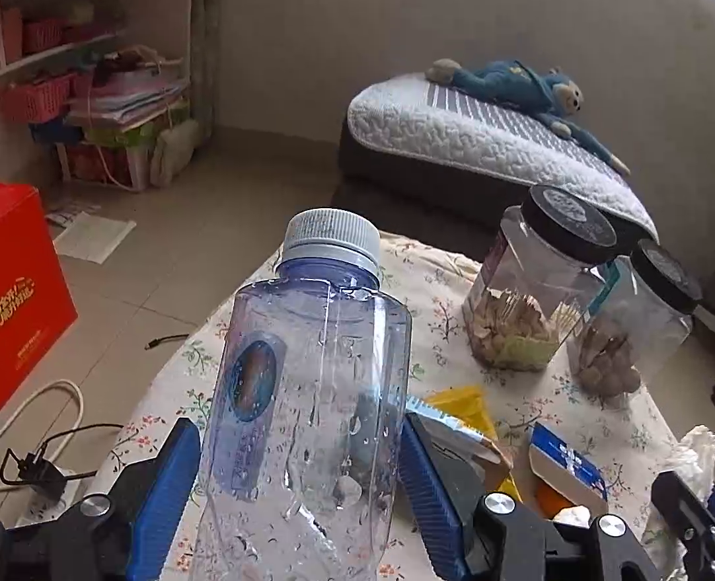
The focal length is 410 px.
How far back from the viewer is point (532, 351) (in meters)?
0.376

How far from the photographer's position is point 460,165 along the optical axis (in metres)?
0.585

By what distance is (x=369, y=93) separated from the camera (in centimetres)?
65.6

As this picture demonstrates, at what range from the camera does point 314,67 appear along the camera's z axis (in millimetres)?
1064

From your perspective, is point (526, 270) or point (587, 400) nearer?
point (526, 270)

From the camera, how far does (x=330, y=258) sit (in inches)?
4.57

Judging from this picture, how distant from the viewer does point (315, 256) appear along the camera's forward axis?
0.382ft

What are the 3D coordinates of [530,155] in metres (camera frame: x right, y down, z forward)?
(0.275, -0.211, 0.573)

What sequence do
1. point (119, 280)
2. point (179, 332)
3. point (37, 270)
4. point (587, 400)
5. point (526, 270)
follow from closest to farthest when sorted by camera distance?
1. point (526, 270)
2. point (587, 400)
3. point (37, 270)
4. point (179, 332)
5. point (119, 280)

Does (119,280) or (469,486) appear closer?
(469,486)

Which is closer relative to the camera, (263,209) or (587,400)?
(587,400)

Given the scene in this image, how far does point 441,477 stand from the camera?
0.087 metres

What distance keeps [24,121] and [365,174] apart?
906 millimetres

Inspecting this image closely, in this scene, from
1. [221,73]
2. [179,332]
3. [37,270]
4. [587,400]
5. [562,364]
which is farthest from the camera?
[221,73]

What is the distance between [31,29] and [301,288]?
109.2 cm

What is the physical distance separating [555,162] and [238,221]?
0.714m

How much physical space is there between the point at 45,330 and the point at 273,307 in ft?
2.230

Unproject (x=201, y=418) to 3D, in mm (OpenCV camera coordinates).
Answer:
(-118, 97, 285)

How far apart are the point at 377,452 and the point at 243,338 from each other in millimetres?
48

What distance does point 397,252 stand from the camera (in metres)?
0.472

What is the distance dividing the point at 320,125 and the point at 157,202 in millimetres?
536

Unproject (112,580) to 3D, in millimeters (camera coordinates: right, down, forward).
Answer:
(-42, 52, 49)

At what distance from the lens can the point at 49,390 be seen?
0.512 meters
